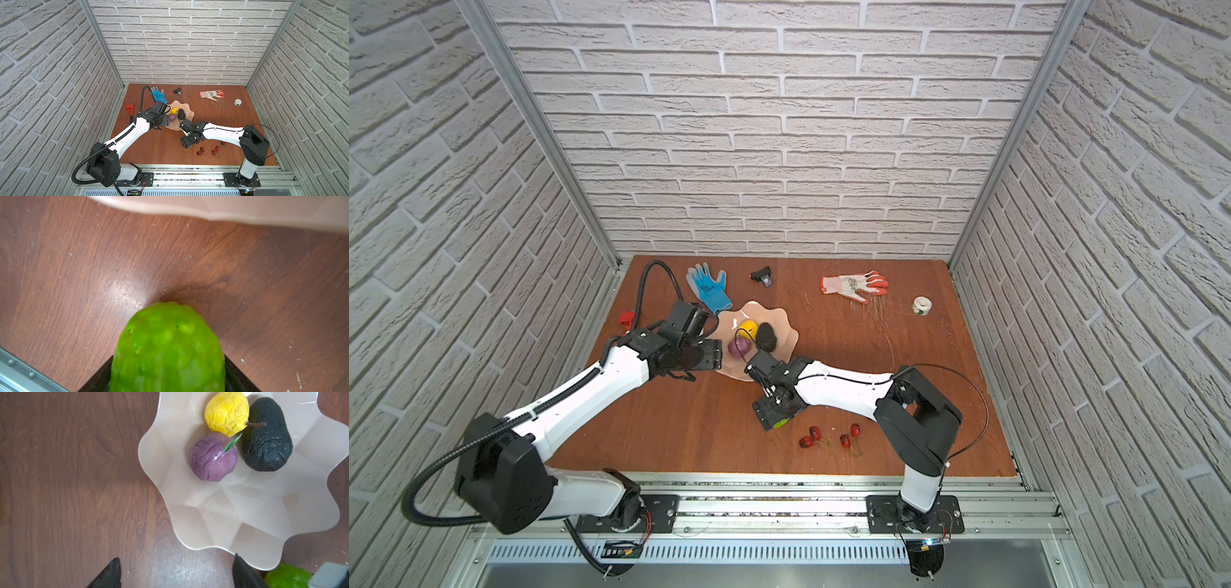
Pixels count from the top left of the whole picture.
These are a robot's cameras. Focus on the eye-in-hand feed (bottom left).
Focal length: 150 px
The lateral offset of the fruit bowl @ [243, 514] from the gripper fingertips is 9.2 centimetres to the right.
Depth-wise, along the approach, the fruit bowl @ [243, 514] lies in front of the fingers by 9.8 centimetres.
